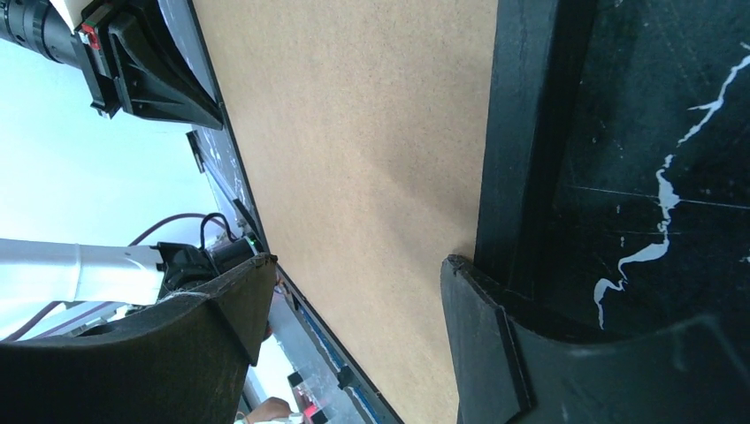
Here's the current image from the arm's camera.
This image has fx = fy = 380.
Question: How far is it, along the gripper's heading, from the fingertips to the brown board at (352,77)?
Answer: about 65 millimetres

Question: How far left or right should I steer the arm to line up with the brown board?
Answer: left 1 millimetre

